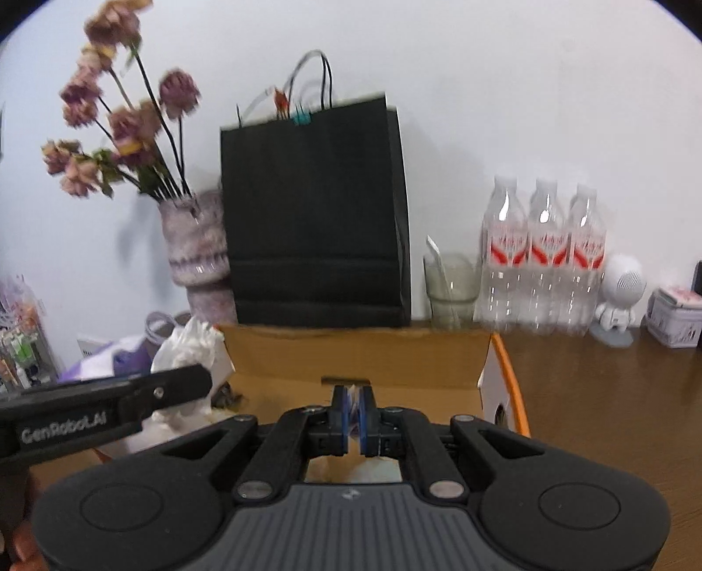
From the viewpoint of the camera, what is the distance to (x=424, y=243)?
490 mm

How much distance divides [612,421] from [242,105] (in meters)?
0.704

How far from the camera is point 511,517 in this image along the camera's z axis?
0.145 ft

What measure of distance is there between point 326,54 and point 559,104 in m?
0.364

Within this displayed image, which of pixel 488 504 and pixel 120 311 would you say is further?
pixel 120 311

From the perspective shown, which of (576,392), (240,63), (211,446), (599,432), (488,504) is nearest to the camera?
(488,504)

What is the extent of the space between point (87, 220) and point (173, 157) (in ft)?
1.660

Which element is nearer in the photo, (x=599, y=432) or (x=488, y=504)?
(x=488, y=504)

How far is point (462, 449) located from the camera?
79mm

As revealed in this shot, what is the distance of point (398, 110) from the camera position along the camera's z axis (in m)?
0.410

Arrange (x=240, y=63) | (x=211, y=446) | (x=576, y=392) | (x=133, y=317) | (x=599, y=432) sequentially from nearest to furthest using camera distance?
(x=211, y=446) < (x=599, y=432) < (x=576, y=392) < (x=240, y=63) < (x=133, y=317)

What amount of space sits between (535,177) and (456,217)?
0.142 meters

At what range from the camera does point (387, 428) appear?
0.315 ft

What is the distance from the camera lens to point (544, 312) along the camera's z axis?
44.2cm

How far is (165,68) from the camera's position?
0.443 m

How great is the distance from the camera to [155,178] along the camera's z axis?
42.2 cm

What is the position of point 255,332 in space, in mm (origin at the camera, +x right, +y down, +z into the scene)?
(-117, 19, 381)

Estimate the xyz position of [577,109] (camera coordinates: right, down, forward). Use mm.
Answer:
(335, -309, 323)

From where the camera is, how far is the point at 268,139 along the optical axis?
38.6cm

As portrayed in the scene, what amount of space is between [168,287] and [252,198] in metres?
0.406

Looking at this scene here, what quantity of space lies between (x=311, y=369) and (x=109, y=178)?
45.4 centimetres

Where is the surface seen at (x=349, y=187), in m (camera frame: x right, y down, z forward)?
(-0.004, -0.156, 0.374)

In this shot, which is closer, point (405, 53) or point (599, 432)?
point (599, 432)
